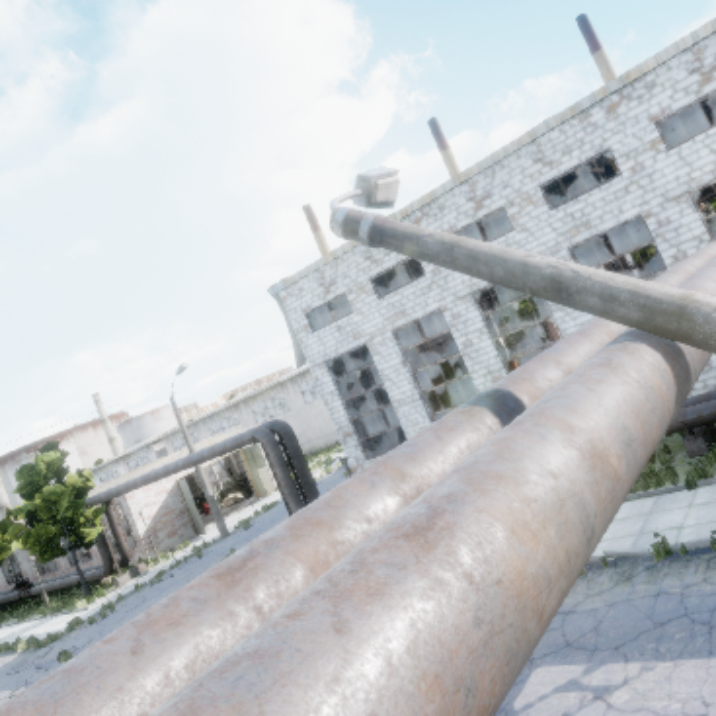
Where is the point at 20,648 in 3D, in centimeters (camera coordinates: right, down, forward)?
(-1584, 1356, 3387)

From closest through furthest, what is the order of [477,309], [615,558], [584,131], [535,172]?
[615,558] < [584,131] < [535,172] < [477,309]

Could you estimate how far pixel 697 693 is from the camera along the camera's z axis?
28.6 ft

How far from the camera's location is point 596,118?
20.0 m

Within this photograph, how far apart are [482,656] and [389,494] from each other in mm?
1422

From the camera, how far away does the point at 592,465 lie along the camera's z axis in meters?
2.44

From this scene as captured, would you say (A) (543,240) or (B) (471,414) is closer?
(B) (471,414)

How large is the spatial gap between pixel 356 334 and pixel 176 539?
23226 mm

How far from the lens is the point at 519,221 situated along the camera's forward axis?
2271cm

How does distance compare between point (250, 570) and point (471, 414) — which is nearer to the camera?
point (250, 570)

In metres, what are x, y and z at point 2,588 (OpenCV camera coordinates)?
(-29.35, 18.77, 59.06)

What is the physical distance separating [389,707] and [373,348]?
27.3 meters

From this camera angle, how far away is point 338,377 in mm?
31790

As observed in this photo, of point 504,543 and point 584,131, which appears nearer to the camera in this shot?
point 504,543

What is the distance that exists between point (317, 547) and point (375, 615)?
1143 millimetres

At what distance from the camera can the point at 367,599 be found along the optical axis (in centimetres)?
164

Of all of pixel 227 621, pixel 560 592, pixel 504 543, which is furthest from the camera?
pixel 227 621

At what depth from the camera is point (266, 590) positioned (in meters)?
2.49

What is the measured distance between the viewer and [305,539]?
2730 millimetres

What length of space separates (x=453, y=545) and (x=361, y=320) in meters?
27.0

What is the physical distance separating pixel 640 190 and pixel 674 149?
1661 mm

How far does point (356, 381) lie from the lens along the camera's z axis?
33.2 metres

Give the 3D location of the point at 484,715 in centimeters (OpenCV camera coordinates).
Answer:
(33, 88, 167)
